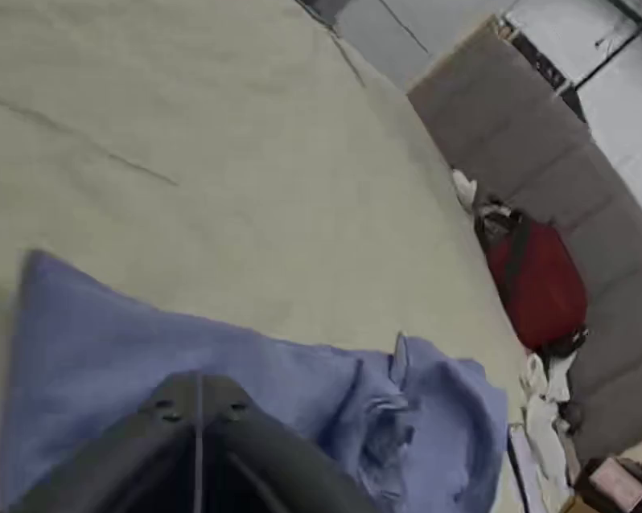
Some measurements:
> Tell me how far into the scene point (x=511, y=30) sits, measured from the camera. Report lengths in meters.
Roughly 4.310 meters
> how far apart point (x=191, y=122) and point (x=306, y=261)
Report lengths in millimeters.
Roughly 140 millimeters
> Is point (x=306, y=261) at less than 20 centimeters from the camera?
No
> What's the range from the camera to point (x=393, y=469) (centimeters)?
Roughly 25.4 centimeters
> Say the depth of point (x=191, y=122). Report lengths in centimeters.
Roughly 32.6 centimeters
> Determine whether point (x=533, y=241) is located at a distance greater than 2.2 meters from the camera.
No
